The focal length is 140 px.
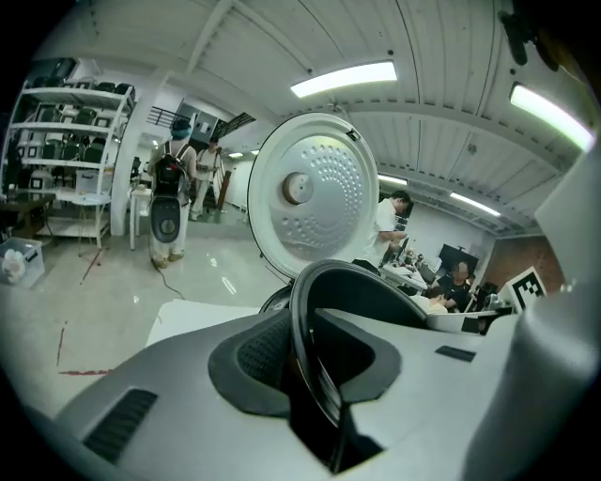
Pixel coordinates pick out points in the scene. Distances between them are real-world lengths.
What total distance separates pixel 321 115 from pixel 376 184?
17.7 cm

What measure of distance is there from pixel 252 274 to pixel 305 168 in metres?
1.968

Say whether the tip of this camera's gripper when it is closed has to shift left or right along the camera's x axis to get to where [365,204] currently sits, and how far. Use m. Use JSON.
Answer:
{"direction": "right", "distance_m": 0.125}

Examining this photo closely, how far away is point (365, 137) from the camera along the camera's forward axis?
2330 millimetres

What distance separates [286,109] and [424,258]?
17.065 feet

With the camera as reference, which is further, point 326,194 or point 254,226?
point 326,194

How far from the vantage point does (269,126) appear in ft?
8.466

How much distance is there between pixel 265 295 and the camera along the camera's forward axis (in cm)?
160.6

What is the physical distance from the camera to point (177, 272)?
4.398ft

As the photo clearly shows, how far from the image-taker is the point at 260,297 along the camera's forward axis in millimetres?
1547

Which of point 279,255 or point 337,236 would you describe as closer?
point 279,255

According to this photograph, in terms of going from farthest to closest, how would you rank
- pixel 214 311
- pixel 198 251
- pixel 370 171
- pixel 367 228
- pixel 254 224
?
pixel 198 251 → pixel 214 311 → pixel 367 228 → pixel 370 171 → pixel 254 224

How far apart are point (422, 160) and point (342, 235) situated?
337.5 centimetres

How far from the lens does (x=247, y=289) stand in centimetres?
159.2

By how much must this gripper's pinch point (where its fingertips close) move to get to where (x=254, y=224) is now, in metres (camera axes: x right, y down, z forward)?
(-0.060, -0.070, 0.042)

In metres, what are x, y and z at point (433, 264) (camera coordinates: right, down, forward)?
(3.897, 0.724, 3.283)

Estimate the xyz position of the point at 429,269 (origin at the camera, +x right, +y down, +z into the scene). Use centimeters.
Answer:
(362.1, 82.6, 317.8)

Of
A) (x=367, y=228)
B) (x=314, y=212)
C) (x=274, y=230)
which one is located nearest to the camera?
(x=274, y=230)

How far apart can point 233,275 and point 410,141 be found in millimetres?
3560

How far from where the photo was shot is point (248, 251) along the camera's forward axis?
2572 mm

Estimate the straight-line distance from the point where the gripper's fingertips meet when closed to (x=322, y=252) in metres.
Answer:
0.144

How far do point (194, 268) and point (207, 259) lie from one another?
0.952ft

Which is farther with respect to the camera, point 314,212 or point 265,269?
point 265,269

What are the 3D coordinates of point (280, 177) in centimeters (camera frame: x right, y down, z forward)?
(-2.6, -7.7, 16.4)

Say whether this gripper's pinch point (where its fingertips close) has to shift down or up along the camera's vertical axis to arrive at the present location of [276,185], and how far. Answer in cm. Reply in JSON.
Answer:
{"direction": "up", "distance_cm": 12.0}

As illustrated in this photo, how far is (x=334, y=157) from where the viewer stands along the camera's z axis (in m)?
0.202

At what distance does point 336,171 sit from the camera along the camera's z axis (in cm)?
21.3
